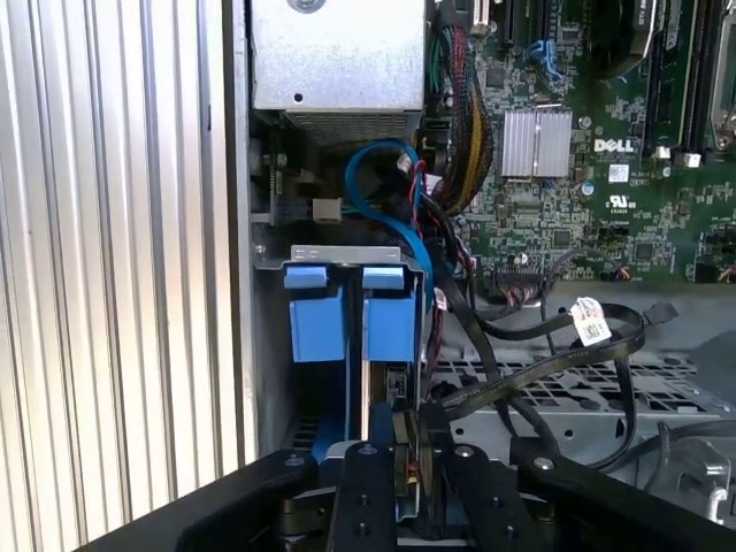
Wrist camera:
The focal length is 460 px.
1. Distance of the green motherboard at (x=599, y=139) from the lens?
301 mm
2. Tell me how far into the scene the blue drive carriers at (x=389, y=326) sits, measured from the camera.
185 mm
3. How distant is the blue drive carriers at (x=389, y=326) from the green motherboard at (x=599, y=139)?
217 mm
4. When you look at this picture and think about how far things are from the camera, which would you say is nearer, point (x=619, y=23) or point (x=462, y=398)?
point (x=462, y=398)
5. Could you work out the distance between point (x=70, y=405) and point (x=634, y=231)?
449 mm
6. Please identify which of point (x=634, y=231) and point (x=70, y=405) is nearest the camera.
point (x=634, y=231)
